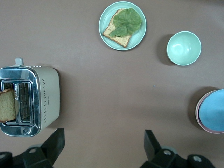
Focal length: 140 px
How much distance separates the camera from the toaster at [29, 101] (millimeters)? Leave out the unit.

469

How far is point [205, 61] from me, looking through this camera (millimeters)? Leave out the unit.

588

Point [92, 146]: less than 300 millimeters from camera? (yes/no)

no

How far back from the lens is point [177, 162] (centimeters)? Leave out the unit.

9.8

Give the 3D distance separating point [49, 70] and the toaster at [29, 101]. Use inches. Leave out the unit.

6.0

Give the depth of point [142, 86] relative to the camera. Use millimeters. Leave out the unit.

613

